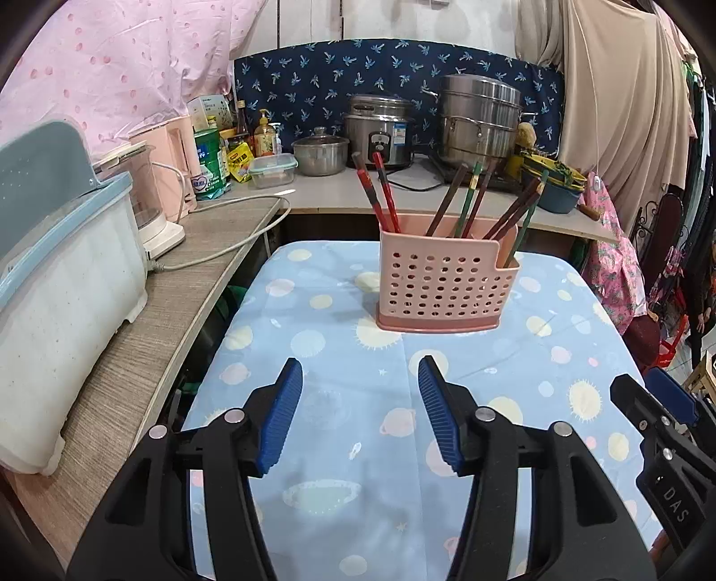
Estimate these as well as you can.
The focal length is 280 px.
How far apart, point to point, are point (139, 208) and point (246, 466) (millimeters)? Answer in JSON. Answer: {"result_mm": 655}
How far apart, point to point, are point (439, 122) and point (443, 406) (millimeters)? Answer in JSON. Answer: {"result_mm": 914}
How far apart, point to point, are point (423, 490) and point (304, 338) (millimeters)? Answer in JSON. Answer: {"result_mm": 241}
